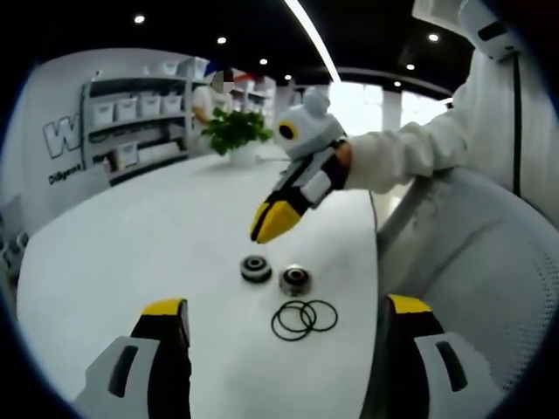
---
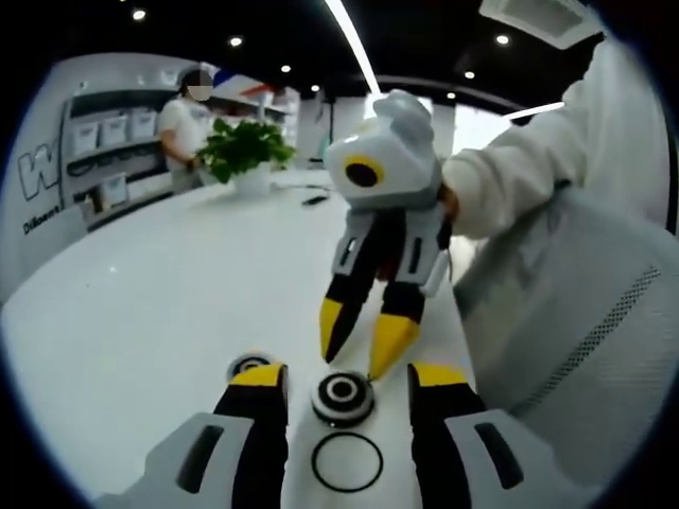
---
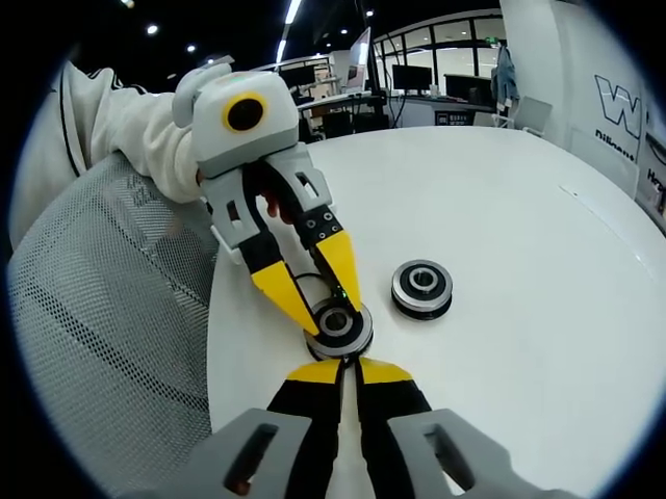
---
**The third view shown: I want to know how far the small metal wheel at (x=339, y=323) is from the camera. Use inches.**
4.9 inches

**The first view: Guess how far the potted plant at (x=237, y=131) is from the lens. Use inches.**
30.2 inches

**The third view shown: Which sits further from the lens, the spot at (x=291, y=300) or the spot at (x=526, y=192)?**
The spot at (x=526, y=192)

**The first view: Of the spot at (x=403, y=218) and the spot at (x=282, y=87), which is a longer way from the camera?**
The spot at (x=282, y=87)

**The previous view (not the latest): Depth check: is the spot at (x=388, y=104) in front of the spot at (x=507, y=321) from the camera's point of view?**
Yes

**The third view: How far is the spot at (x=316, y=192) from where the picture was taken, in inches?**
5.5 inches

